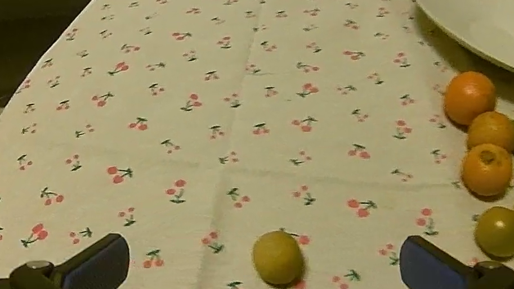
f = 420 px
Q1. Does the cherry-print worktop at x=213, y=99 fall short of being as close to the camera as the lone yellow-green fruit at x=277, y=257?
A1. yes

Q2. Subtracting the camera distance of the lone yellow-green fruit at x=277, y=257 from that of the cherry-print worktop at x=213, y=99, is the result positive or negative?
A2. positive

